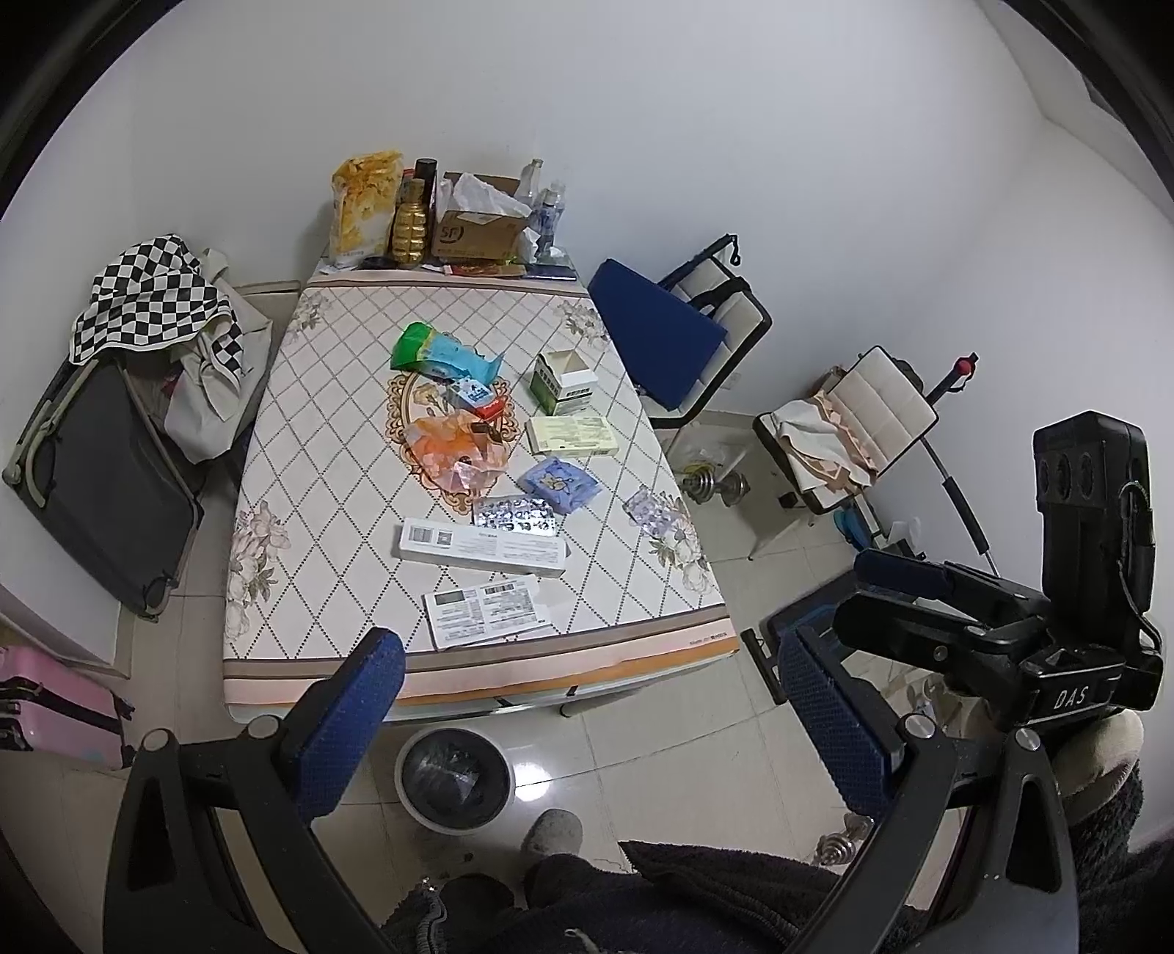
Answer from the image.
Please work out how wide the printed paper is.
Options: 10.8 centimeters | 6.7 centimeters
6.7 centimeters
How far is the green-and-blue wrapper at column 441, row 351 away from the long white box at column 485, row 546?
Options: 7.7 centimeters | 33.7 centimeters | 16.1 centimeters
33.7 centimeters
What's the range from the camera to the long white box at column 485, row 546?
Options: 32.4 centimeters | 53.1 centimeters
53.1 centimeters
